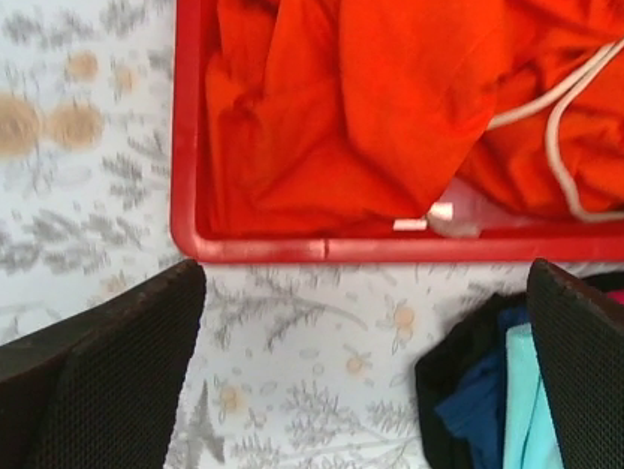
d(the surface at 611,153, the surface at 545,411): 15.2 cm
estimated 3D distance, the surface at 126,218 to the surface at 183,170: 9.2 cm
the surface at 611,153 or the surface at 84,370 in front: The surface at 84,370
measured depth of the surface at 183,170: 29.5 cm
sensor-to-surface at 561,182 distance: 32.3 cm
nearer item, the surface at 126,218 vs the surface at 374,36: The surface at 374,36
